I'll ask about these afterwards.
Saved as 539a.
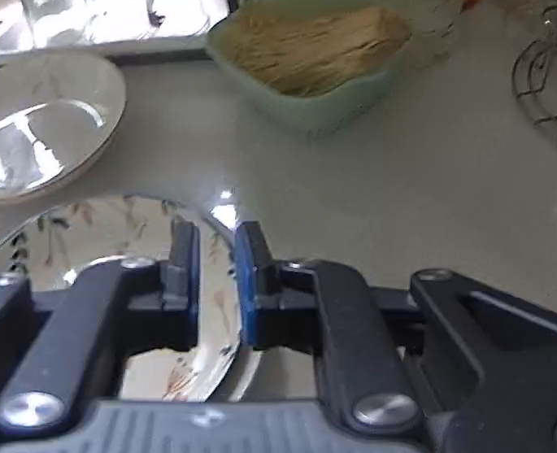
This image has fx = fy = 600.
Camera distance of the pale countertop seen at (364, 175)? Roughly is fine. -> 44 centimeters
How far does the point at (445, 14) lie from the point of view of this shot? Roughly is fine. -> 47 centimeters
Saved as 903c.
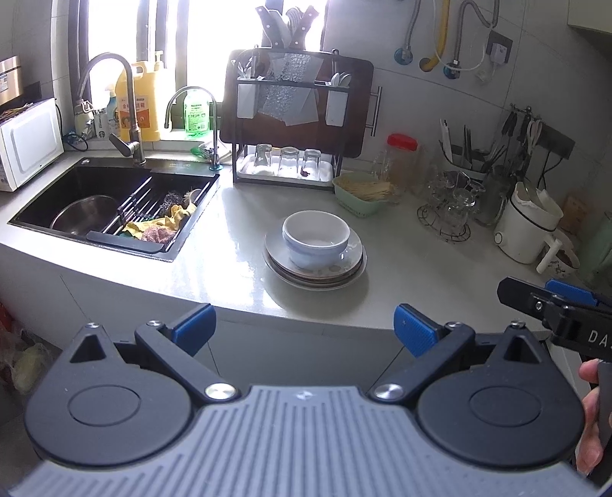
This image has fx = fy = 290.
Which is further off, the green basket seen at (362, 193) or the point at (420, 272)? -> The green basket seen at (362, 193)
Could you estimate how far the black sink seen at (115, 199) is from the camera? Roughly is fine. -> 90 centimeters
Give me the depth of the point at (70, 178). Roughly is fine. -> 83 centimeters
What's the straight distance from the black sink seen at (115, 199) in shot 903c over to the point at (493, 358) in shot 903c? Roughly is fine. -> 115 centimeters
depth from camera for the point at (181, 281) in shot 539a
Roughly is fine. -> 11 centimeters
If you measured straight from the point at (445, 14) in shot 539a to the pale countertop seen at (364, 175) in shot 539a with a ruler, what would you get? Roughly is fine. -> 16 centimeters
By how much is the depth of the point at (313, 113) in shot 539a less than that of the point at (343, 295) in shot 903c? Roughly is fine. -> 10 centimeters
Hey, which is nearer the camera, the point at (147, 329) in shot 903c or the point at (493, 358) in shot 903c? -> The point at (493, 358) in shot 903c
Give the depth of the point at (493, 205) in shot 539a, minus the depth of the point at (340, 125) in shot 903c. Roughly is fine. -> -29 centimeters
